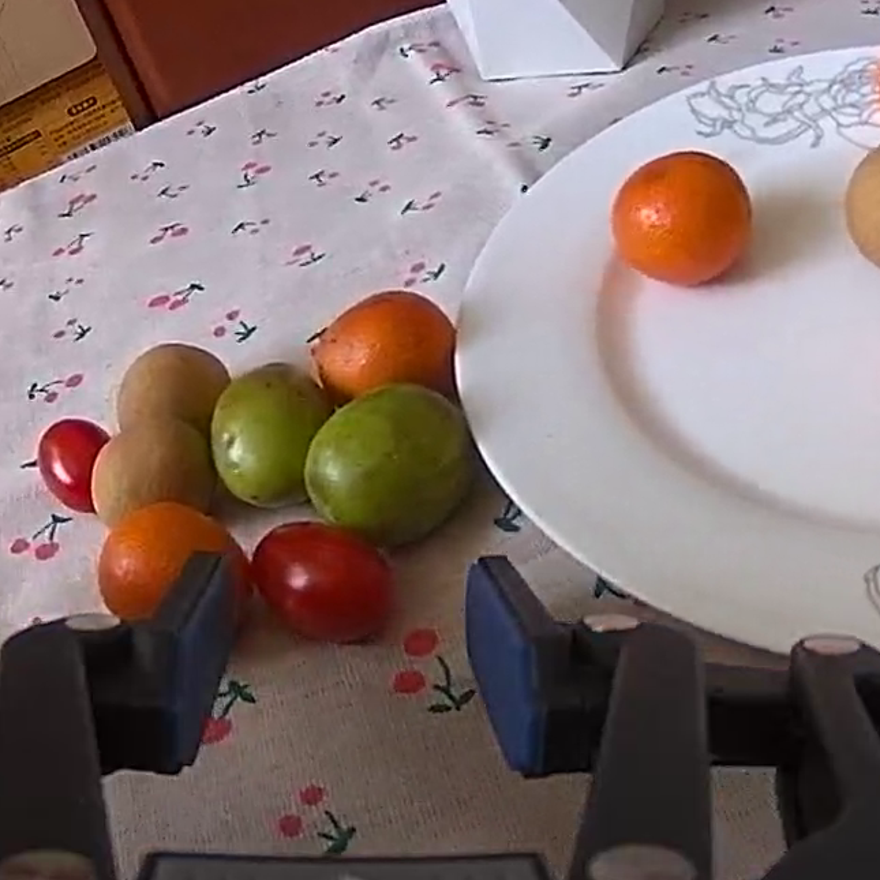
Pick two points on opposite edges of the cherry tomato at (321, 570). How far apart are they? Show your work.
Real size ≈ 2.0 cm
Edge pixels: (321, 524), (321, 639)
Size in pixels = 639 - 524 = 115 px
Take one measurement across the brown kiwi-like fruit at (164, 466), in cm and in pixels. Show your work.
Real size ≈ 2.6 cm
Edge pixels: (91, 476), (210, 460)
Size in pixels = √((210 - 91)² + (476 - 460)²) = 120 px
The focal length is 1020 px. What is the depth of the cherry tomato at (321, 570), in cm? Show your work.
Depth = focal length · real size / size in pixels = 1020 · 2.0 / 115 = 17.7 cm
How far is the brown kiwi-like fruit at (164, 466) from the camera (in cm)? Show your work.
Depth = focal length · real size / size in pixels = 1020 · 2.6 / 120 = 22.1 cm
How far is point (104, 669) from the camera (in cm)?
9.3
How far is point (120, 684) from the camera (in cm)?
9.2
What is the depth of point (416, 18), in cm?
40.9
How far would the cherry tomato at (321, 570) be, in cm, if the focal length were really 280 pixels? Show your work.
Depth = focal length · real size / size in pixels = 280 · 2.0 / 115 = 4.9 cm
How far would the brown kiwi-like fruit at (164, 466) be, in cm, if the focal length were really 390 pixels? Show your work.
Depth = focal length · real size / size in pixels = 390 · 2.6 / 120 = 8.4 cm
